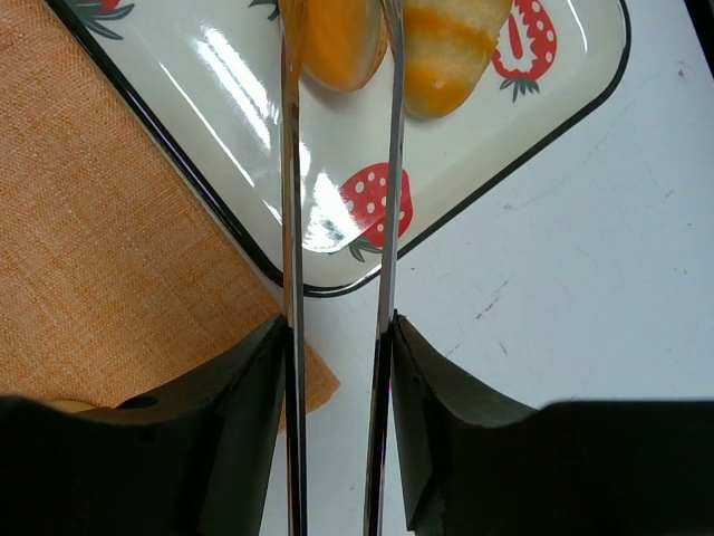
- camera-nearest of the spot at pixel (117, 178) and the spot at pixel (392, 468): the spot at pixel (117, 178)
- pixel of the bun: (335, 39)
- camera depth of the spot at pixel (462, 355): 296 mm
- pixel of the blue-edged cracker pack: not in view
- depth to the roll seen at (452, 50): 221 mm
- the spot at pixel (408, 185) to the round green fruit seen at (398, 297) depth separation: can't see any round green fruit
